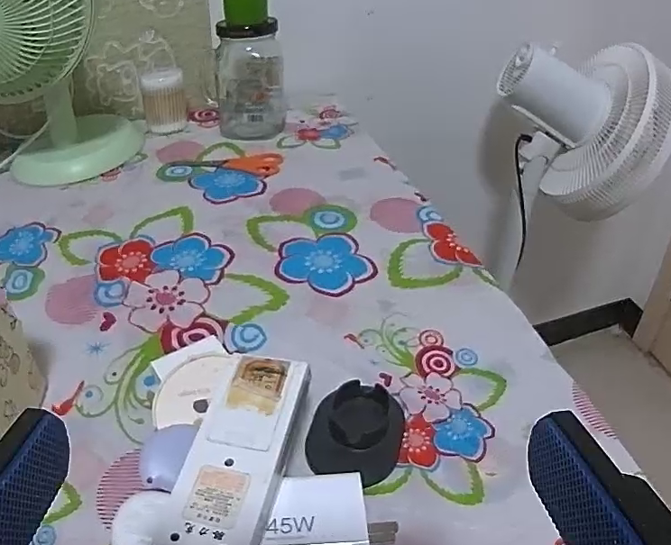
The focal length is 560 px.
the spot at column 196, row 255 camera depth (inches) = 17.9
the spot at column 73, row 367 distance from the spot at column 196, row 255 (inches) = 5.8
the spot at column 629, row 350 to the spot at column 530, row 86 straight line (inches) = 38.5
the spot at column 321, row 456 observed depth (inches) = 11.8
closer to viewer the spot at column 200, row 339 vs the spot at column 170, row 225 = spot at column 200, row 339
